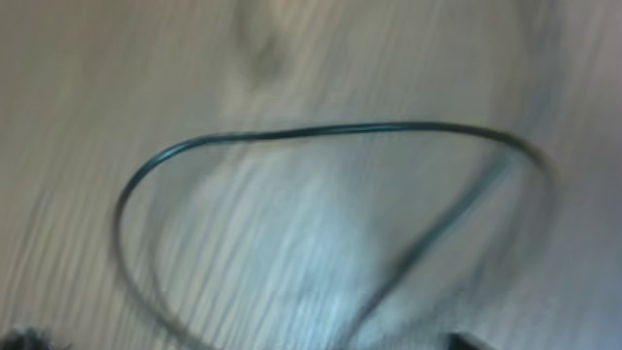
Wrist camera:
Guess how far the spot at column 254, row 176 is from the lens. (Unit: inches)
12.4in.

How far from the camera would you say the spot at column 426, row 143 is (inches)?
11.8in.

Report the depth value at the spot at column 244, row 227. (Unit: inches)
12.4in.

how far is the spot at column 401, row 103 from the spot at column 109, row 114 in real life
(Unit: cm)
19.1cm.

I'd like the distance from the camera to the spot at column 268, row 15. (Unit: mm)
322mm.

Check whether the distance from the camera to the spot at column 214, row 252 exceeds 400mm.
Nope.

